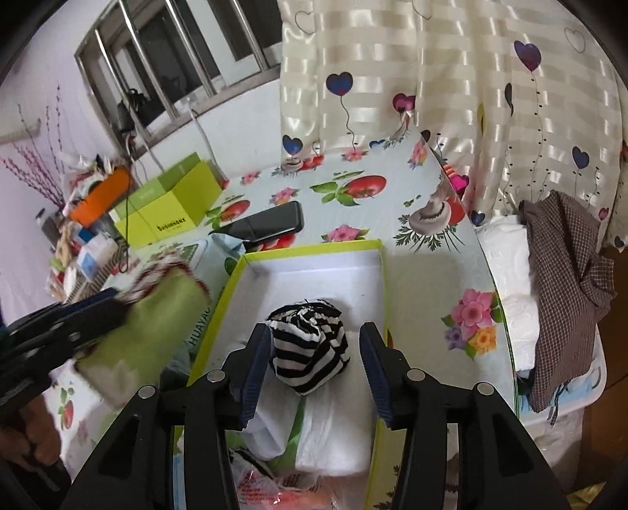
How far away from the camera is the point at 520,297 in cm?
28.8

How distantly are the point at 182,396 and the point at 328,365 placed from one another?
0.090m

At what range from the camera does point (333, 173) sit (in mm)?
411

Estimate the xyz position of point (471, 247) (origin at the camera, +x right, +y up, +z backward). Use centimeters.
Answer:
(13.5, 1.7, -17.5)

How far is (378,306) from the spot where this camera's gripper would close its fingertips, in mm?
92

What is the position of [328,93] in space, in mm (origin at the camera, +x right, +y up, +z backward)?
(25, 286, -325)

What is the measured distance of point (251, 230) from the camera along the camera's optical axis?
0.339m

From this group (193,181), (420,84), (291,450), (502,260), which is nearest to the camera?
(291,450)

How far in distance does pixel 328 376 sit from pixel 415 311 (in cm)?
9.7

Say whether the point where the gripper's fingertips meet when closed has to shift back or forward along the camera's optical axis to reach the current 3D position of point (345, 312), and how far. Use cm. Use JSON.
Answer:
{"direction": "forward", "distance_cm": 8.2}

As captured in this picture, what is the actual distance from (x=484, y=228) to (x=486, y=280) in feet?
1.024

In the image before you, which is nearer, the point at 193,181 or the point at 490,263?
the point at 490,263

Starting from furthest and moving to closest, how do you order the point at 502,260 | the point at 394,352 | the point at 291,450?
the point at 502,260 > the point at 291,450 > the point at 394,352

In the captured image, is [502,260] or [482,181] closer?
[502,260]

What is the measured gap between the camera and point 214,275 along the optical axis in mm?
238

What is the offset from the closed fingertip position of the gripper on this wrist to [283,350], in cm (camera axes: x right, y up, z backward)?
(-1.8, -1.3, -0.6)

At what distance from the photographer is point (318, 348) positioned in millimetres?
138

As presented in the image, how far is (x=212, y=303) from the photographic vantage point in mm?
223

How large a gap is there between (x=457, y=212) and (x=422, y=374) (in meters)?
0.187

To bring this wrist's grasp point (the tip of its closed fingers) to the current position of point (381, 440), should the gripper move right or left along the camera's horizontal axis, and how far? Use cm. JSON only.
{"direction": "right", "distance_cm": 3.8}

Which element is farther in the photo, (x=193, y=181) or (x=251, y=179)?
(x=251, y=179)

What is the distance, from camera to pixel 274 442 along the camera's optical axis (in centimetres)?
11.9

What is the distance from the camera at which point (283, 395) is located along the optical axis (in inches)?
5.28

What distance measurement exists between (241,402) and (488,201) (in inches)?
20.22

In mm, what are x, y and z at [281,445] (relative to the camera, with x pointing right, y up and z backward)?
(-20, -110, -118)

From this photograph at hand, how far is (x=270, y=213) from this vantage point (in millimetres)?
357

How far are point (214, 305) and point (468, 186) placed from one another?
1.658ft
